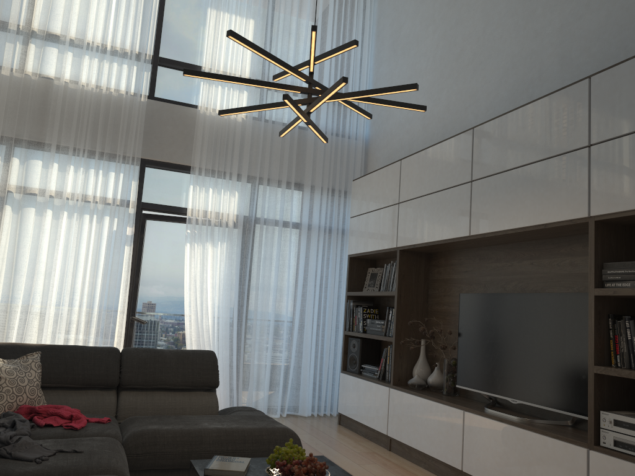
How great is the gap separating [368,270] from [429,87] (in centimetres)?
192

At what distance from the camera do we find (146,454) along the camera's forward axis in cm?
284

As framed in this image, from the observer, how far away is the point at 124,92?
5318 mm

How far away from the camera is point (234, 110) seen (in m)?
2.86

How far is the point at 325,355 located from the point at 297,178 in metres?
1.94

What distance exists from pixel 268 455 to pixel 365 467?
3.95ft

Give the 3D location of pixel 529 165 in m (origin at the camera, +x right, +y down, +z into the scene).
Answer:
(1.30, -0.45, 3.37)

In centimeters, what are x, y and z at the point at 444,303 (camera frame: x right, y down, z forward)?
(106, 54, 458)

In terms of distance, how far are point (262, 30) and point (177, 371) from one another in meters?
3.88

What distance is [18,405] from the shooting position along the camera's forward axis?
10.0 feet

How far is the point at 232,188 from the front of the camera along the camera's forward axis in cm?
559

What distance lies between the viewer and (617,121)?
281 cm

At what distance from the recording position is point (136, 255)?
5447mm

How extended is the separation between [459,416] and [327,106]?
3.75 m

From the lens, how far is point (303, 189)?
19.5 feet

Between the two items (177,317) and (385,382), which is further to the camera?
(177,317)

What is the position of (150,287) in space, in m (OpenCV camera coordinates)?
(-1.72, 0.51, 5.67)

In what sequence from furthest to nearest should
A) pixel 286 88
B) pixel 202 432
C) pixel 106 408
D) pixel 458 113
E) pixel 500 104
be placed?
1. pixel 458 113
2. pixel 500 104
3. pixel 106 408
4. pixel 202 432
5. pixel 286 88

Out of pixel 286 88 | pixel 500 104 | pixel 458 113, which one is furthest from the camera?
pixel 458 113

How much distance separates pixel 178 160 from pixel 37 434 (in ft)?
11.1

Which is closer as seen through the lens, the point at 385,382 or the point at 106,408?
the point at 106,408

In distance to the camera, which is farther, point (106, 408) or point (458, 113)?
point (458, 113)

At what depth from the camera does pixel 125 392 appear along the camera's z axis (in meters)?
3.53
